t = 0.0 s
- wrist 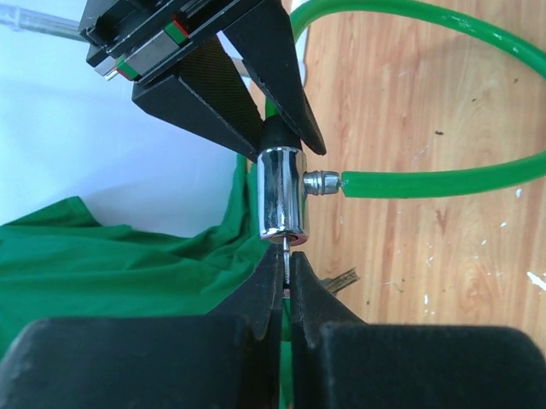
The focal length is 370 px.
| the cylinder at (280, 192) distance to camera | 151 millimeters. |
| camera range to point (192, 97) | 143 millimeters. |
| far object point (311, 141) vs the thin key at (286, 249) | Point (311, 141). |
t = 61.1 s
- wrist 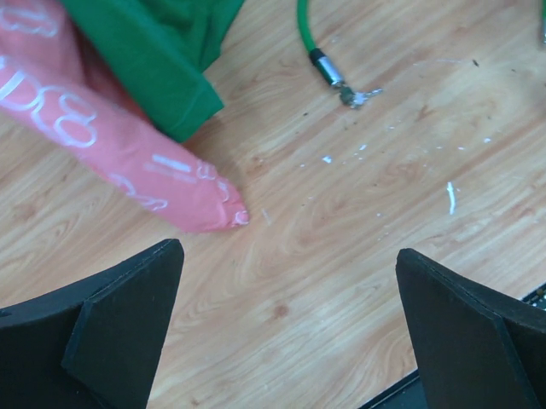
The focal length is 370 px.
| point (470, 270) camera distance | 339 millimeters. |
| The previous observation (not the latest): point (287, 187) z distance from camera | 152 millimeters. |
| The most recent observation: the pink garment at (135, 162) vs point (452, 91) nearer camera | The pink garment at (135, 162). |
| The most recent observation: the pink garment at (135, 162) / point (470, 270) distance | 311 millimeters. |
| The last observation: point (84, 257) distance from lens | 479 millimeters. |
